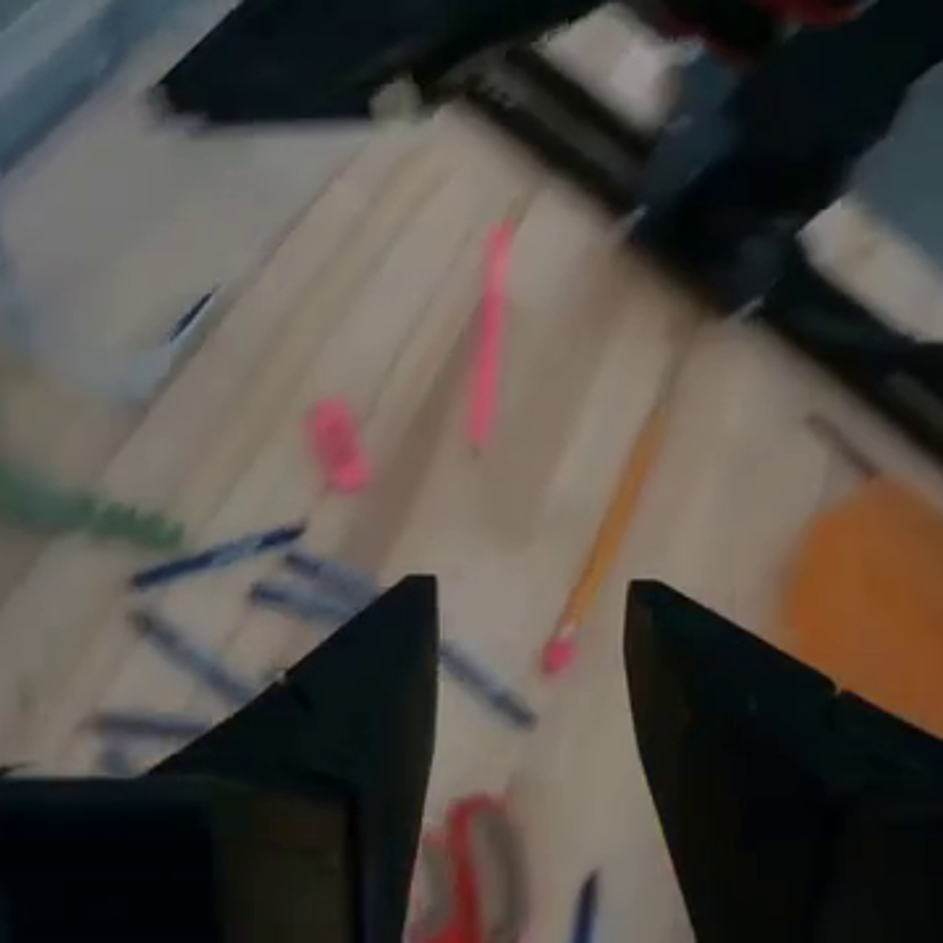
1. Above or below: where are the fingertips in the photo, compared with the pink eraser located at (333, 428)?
Below
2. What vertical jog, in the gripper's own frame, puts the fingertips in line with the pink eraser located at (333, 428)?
Down by 3.0 inches
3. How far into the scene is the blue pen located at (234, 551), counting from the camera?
About 16.3 inches
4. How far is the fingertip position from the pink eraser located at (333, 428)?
About 14.3 inches
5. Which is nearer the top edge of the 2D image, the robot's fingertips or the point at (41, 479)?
The point at (41, 479)
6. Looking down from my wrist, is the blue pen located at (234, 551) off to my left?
Yes
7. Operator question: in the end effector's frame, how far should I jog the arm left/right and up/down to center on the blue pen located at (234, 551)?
Left by 5.0 inches / down by 4.7 inches
